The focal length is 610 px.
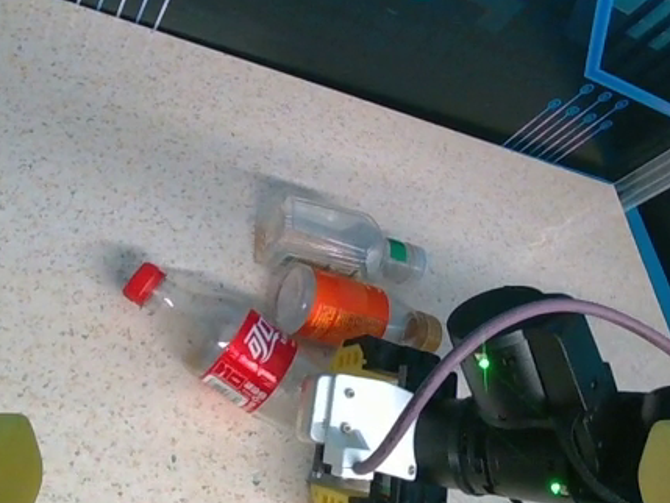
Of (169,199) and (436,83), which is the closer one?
(169,199)

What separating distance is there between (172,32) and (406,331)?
0.375 meters

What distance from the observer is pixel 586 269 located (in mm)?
809

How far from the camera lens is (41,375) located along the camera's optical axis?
0.403 m

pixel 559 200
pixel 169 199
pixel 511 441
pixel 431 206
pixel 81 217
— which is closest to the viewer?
pixel 511 441

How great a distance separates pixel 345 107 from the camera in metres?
0.695

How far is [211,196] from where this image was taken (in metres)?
0.540

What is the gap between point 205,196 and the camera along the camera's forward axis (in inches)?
21.12

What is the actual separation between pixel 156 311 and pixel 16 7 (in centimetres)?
30.0

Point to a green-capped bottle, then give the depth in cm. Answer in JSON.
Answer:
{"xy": [330, 236], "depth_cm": 52.4}

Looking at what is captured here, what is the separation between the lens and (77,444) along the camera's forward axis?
0.397m

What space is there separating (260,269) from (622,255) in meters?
0.591

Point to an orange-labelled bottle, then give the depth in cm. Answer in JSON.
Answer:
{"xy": [338, 302], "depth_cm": 48.3}

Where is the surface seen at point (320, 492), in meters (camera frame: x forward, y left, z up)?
(0.440, 0.010, -0.172)

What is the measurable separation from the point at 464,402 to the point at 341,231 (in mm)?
199

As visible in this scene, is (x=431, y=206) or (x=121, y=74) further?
(x=431, y=206)

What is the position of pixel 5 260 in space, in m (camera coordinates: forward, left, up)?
(0.422, 0.231, -0.006)

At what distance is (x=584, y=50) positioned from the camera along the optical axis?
2.309 ft

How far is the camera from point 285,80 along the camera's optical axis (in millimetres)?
660

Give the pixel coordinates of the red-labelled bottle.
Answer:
(228, 346)
